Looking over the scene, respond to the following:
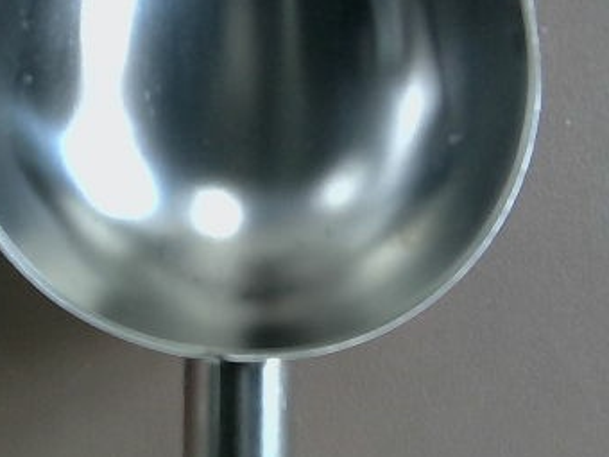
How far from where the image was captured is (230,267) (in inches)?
5.63

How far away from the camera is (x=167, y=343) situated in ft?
0.435

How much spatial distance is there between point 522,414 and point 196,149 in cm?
10.1

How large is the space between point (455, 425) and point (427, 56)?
0.282 feet

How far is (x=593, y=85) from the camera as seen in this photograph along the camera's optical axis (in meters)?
0.191

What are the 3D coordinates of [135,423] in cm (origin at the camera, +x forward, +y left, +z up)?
(18.1, 3.8, -4.4)

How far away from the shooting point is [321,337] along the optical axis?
5.47 inches

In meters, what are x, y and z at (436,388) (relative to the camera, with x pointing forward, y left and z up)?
(0.191, -0.030, -0.036)

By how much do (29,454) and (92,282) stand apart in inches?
2.57

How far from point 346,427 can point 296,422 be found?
1.2cm

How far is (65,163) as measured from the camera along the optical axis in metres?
0.140

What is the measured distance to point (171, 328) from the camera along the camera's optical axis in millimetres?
134

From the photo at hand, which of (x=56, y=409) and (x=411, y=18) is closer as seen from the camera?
(x=411, y=18)

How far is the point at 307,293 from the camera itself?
143 mm

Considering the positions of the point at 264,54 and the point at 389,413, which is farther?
the point at 389,413

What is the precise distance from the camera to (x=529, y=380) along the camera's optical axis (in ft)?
0.639

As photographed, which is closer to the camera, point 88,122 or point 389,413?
point 88,122

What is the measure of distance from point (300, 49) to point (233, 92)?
1.5 centimetres

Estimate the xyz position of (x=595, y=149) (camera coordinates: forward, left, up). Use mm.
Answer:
(192, -64, 17)

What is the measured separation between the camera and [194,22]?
149 mm
